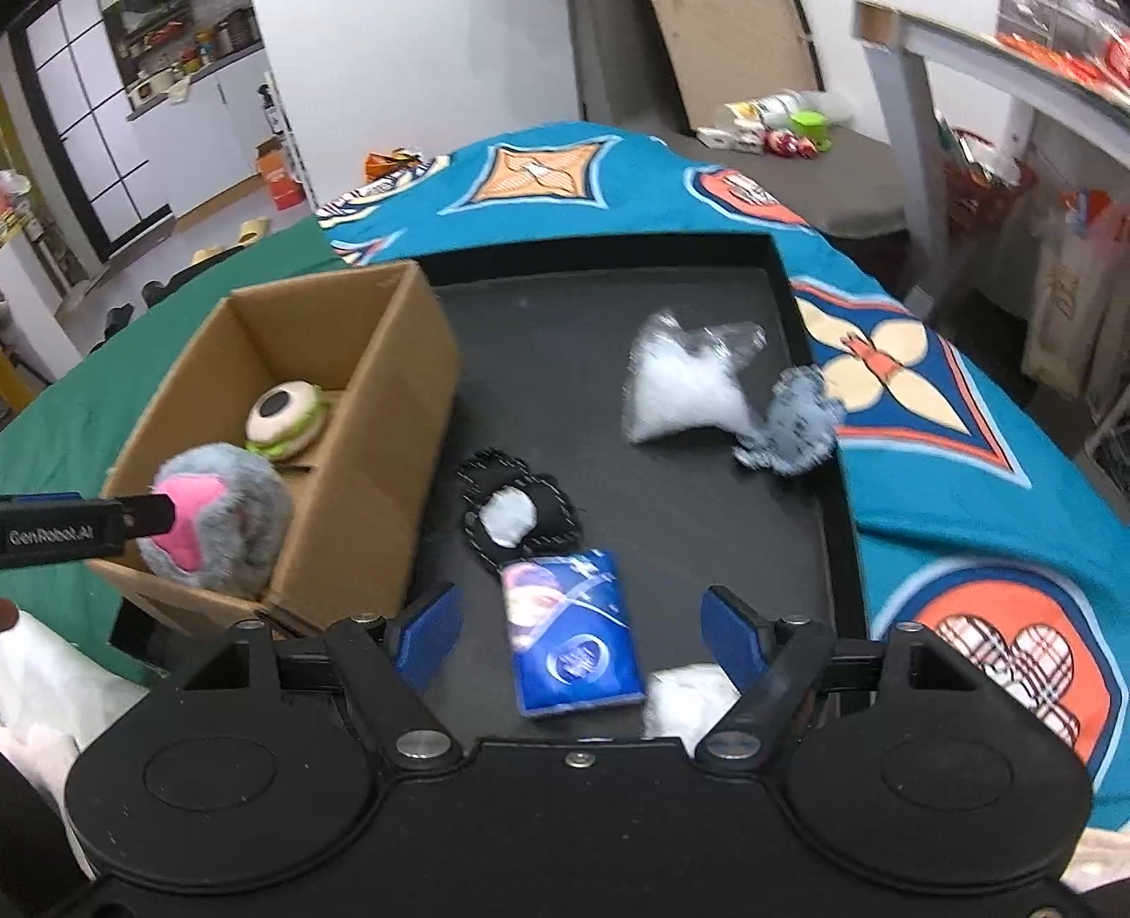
> Need depth of the blue pack from the camera. (Unit: centimetres) Roughly is fine.
Approx. 22 cm
> How wide do my fingers need to spread to hold the blue pack? (Unit: centimetres) Roughly is fine.
Approx. 5 cm
> What is the depth value of the black tray? (Unit: centimetres) Roughly is fine.
Approx. 37 cm
